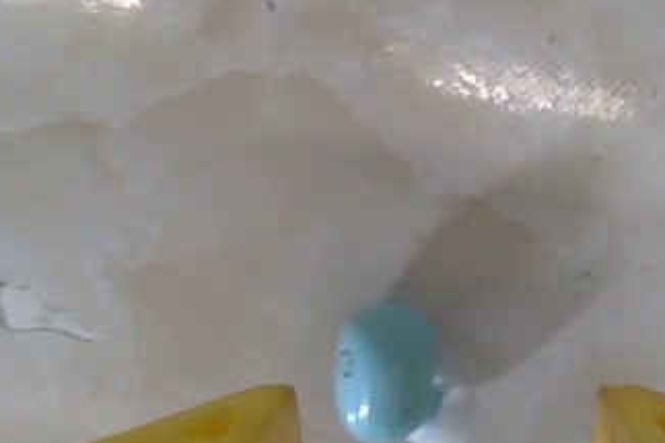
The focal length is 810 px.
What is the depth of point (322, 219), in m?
0.128
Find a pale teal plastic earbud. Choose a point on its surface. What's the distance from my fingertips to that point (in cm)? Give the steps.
Where the fingertips would meet: pixel (448, 426), depth: about 9.3 cm
Pale teal plastic earbud: pixel (390, 388), depth: about 11.8 cm
Forward = object depth - fingertip depth = 11.8 - 9.3 = 2.5 cm
Right of the fingertips: about -0.8 cm
Down from the fingertips: about 0.4 cm
Straight-line distance = sqrt(forward^2 + right^2 + down^2) = sqrt(2.5^2 + (-0.8)^2 + 0.4^2) = 2.7 cm
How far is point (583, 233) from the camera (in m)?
0.137
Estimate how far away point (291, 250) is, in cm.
12.8
